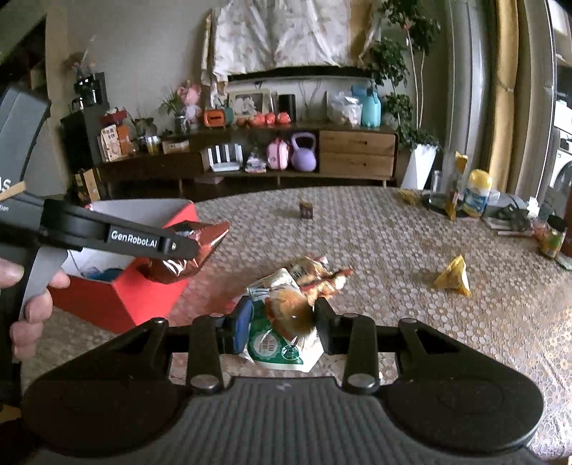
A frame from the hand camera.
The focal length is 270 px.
> Looking at this photo, is the green-and-white snack packet at [275, 347] farther from the camera than the orange crisp bag at [315, 275]? Reply YES or NO.
NO
> The small yellow triangular packet at [452, 277] or the point at [334, 264], farther from camera?
the point at [334, 264]
> In this picture, how far from the camera is the red box at [143, 286]? (Unit: m)
0.302 m
> Does the camera see the tablecloth at [393, 257] from a shorter distance than the point at [251, 44]? Reply YES or NO.
YES
